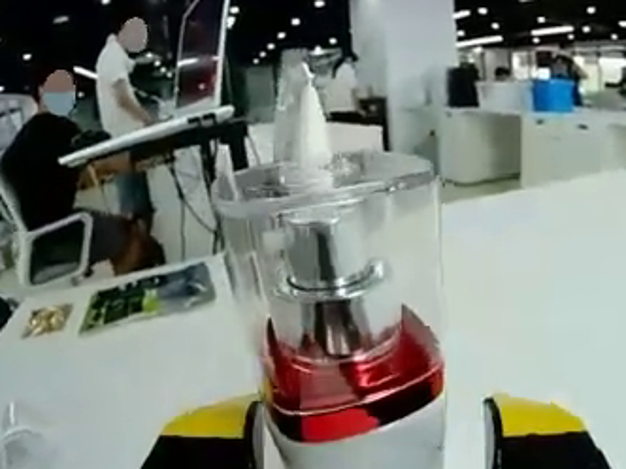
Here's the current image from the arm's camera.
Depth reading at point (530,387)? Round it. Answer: The depth is 0.2 metres.
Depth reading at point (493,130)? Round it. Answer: The depth is 3.3 metres.
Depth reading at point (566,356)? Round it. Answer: The depth is 0.2 metres.
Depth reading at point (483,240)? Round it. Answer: The depth is 0.4 metres.
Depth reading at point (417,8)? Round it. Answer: The depth is 3.9 metres.
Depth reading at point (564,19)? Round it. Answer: The depth is 4.4 metres.
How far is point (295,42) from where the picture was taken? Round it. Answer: I'd estimate 4.9 metres.
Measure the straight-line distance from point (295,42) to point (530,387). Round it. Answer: It comes to 5.4 metres.
